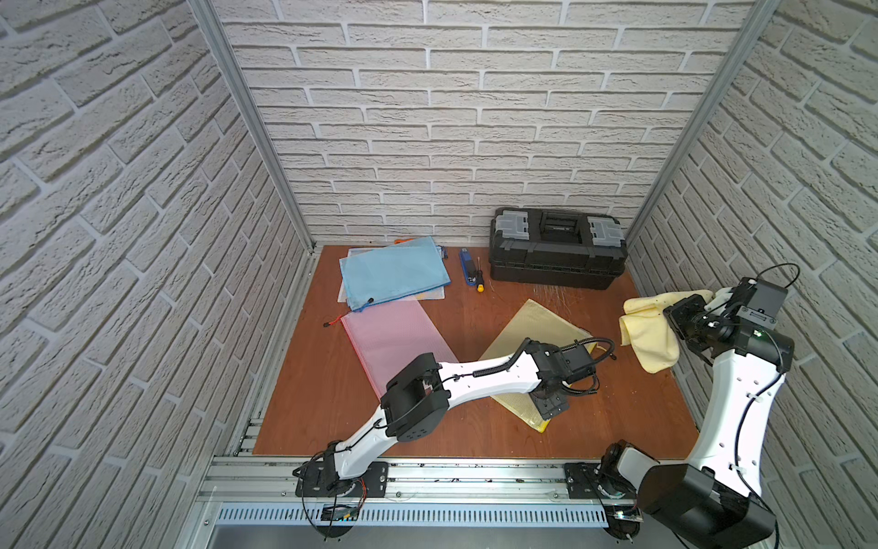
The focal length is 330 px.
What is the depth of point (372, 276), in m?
1.133
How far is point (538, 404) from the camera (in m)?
0.728
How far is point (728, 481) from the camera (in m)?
0.382
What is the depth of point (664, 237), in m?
1.052
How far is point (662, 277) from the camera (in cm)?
106.1
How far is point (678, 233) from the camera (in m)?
0.988
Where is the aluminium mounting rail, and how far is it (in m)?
(477, 483), 0.772 m
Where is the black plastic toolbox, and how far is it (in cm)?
(564, 248), 99.8 cm
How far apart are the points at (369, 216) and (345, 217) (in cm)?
8.6
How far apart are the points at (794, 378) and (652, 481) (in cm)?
45.0
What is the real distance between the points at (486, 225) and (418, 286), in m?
0.334
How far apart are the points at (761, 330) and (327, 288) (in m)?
1.063
